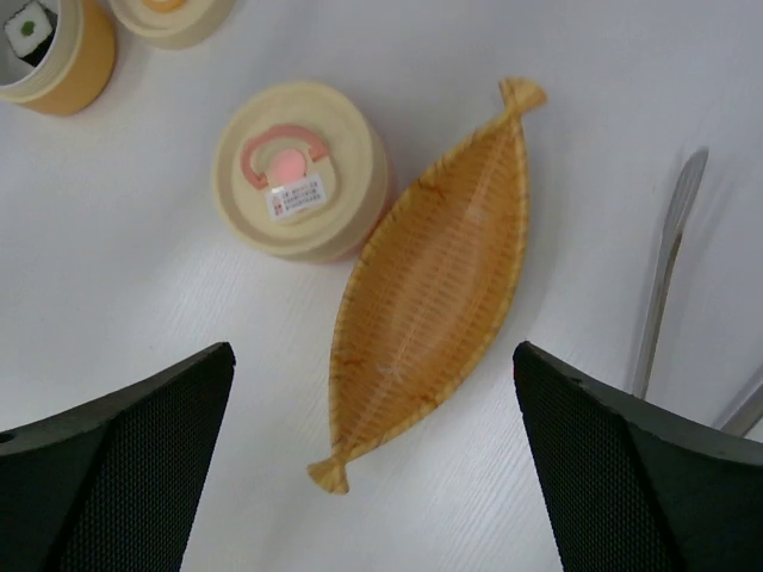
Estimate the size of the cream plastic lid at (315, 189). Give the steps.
Actual size ≈ 11.9 cm
Edges: (238, 112), (363, 236)
Apparent size = √((363 - 238)² + (236 - 112)²) = 176 px
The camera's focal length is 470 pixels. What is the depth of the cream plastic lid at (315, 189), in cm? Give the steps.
Distance = focal length × actual size / apparent size = 470 × 11.9 / 176 = 31.8 cm
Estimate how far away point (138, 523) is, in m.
0.093
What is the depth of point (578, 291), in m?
0.324
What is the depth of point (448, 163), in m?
0.310
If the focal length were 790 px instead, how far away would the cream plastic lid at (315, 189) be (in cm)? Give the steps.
Distance = focal length × actual size / apparent size = 790 × 11.9 / 176 = 53.4 cm
